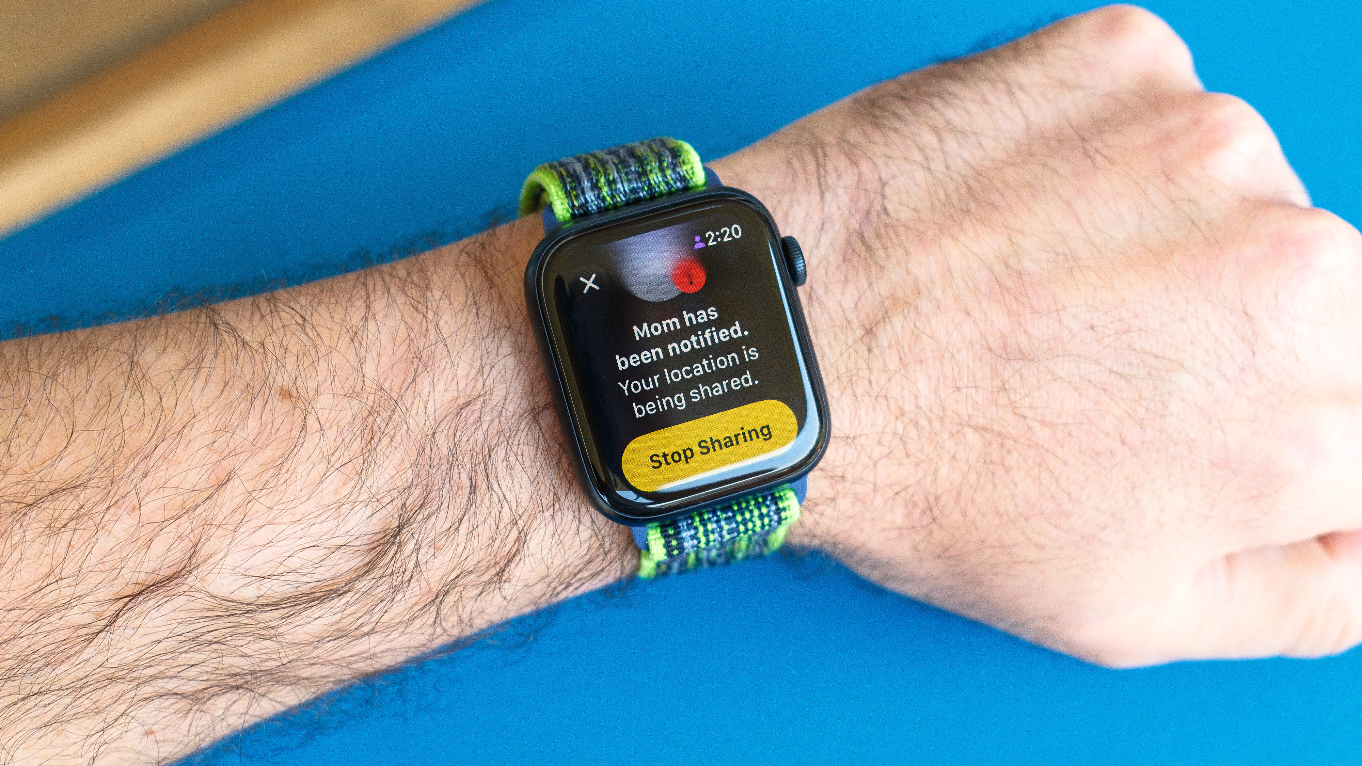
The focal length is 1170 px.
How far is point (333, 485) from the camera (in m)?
0.170
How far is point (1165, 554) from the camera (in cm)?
19.5
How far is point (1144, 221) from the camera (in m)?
0.197
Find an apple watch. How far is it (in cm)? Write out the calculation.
Pixel: (676, 350)
Edges: (615, 150), (737, 559)
Apparent span = √((737 - 615)² + (559 - 150)²) = 427 px
Physical span ≈ 6.0 cm
Distance from the camera = focal length × physical span / apparent span = 1170 × 6.0 / 427 = 16.4 cm
